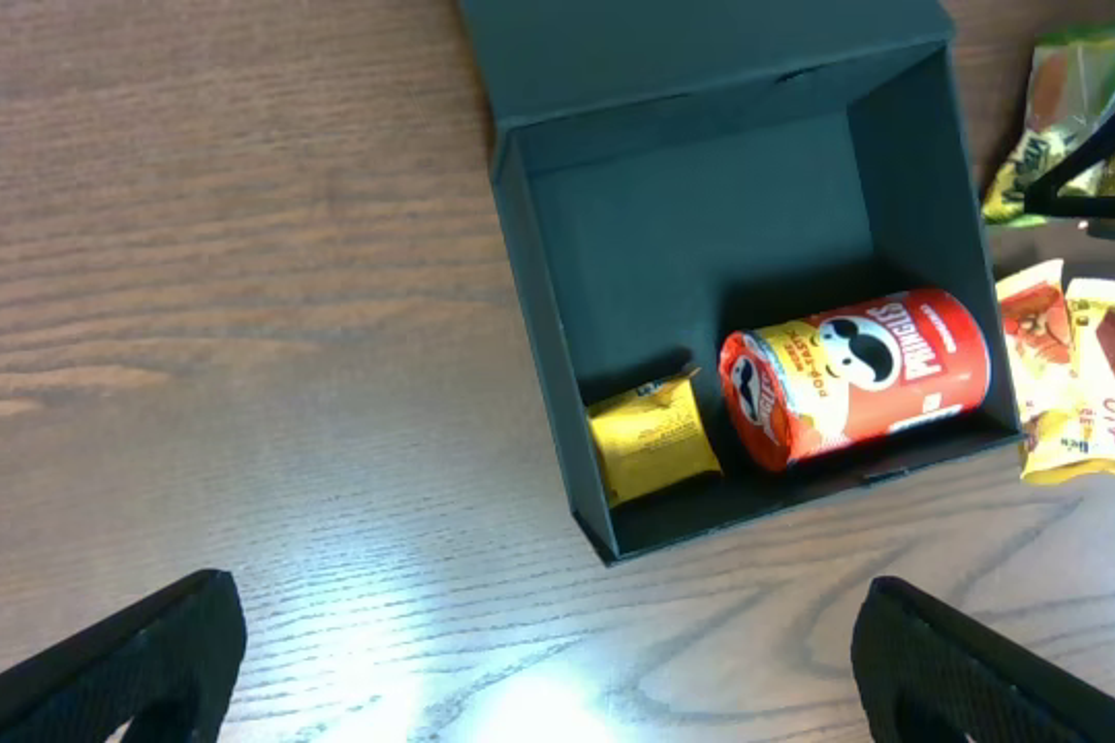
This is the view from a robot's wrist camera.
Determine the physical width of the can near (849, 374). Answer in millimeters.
About 61 millimeters, judging by the image.
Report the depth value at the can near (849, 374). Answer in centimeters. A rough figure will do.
Close to 29 centimeters.
